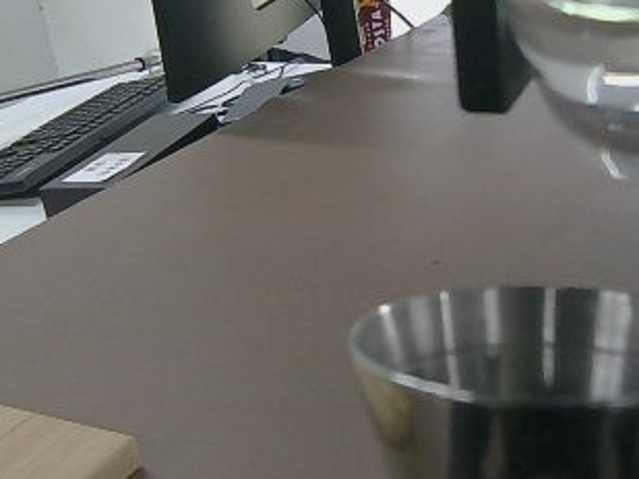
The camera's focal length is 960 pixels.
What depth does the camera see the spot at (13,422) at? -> 19.6 in
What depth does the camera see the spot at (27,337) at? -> 24.3 in
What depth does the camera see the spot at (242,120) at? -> 38.4 in
